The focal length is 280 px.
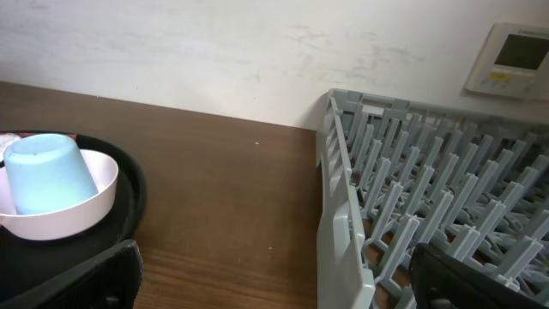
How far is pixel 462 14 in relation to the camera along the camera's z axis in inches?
19.25

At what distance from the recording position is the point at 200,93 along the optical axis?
0.606 metres

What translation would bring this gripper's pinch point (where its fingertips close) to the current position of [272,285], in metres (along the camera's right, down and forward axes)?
(0.001, 0.097, 0.183)

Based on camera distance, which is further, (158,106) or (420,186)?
(158,106)

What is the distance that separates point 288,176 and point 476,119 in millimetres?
407

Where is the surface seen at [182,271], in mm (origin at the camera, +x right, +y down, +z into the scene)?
(-90, 118, 277)

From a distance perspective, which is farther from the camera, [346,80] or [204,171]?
[346,80]

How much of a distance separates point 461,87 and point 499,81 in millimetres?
62

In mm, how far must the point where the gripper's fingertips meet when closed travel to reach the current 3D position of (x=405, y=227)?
198

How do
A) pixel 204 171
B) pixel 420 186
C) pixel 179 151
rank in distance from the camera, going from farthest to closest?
pixel 179 151
pixel 204 171
pixel 420 186

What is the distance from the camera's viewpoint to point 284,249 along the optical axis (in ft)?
1.047

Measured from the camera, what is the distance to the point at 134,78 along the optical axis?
23.77 inches

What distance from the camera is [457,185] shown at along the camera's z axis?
1.486 ft

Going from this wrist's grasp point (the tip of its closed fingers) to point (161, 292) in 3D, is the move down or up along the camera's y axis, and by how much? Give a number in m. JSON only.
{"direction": "down", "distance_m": 0.094}

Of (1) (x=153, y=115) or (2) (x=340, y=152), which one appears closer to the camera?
(2) (x=340, y=152)

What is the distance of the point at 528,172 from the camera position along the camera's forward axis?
1.373 ft

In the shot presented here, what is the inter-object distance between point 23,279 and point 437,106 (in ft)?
2.175

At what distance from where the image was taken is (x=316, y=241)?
0.336 meters

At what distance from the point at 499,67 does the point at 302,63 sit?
0.365m

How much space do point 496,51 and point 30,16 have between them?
0.907m

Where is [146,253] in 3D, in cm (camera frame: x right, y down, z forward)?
(-13.1, 10.5, 28.9)

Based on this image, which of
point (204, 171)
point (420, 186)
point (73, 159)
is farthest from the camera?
point (204, 171)

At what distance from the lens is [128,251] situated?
87 millimetres

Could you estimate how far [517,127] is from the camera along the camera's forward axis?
0.541 m

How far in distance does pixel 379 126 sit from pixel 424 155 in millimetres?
99

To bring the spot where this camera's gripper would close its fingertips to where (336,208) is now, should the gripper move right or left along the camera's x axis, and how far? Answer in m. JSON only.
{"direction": "right", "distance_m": 0.066}

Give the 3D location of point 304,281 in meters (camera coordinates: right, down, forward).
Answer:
(0.034, 0.132, 0.286)
